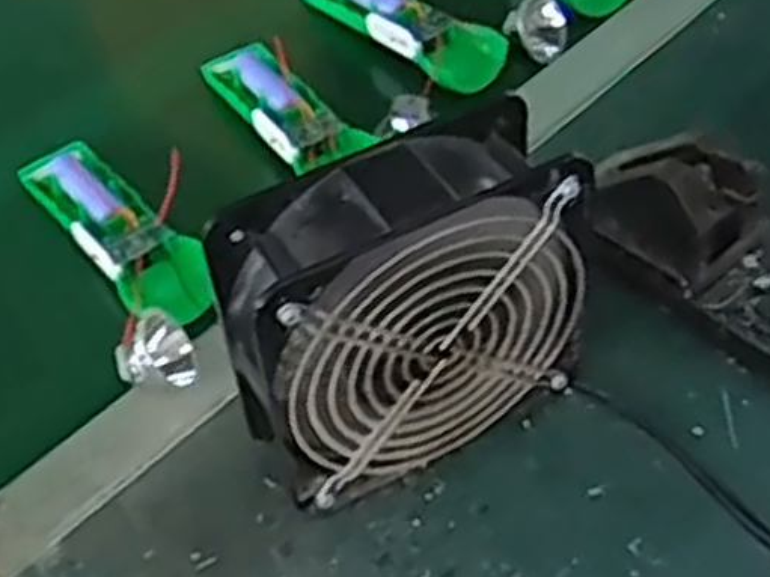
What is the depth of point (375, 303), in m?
0.481
